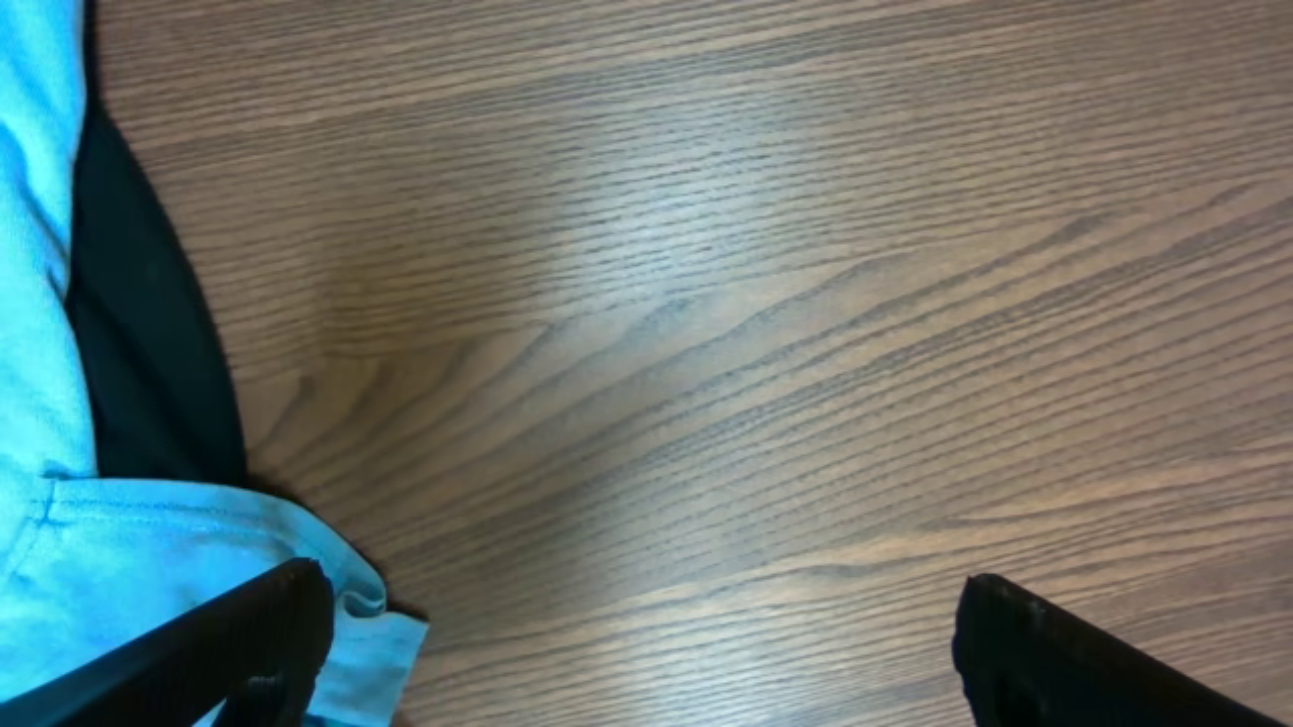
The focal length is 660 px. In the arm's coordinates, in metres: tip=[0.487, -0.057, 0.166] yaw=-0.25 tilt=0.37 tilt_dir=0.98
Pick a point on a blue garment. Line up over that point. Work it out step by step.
Blue garment: at (124, 548)
Spot straight below the gripper: (591, 405)
Offset right in the picture: about -0.159 m
Offset up in the picture: about -0.044 m
Picture right, in the arm's axes = (cos(yaw), sin(yaw)) = (cos(-0.25), sin(-0.25)) = (0.969, -0.247)
Picture up, in the arm's axes = (-sin(yaw), cos(yaw)) = (0.247, 0.969)
Move = offset right * picture right + offset up * picture up = -0.159 * (0.969, -0.247) + (-0.044) * (0.247, 0.969) = (-0.165, -0.003) m
Target = tip + move = (0.487, -0.057) + (-0.165, -0.003) = (0.322, -0.060) m
Distance to move = sqrt((-0.165)^2 + (-0.003)^2) = 0.165 m
Lined up to begin with (within 0.02 m)? 0.165 >= 0.02, so no
